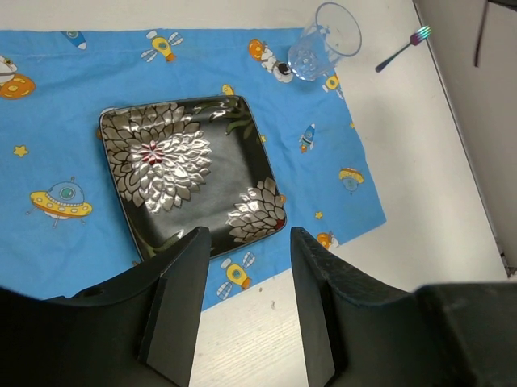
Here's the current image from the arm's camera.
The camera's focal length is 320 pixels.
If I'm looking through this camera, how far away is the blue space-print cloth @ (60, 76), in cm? 34.8 cm.
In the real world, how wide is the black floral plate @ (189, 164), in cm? 19.0 cm.
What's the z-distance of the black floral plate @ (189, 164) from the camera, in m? 0.393 m.
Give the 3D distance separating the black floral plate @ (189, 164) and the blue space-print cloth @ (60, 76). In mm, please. 170 mm.
